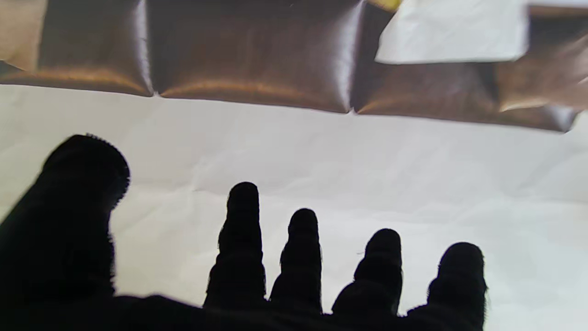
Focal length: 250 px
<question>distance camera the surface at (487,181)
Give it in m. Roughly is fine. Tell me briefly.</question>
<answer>Depth: 0.49 meters.</answer>
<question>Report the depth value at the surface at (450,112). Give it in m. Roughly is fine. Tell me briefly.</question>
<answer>I'd estimate 0.46 meters.</answer>
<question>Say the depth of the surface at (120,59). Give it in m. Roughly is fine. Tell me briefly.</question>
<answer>Close to 0.49 meters.</answer>
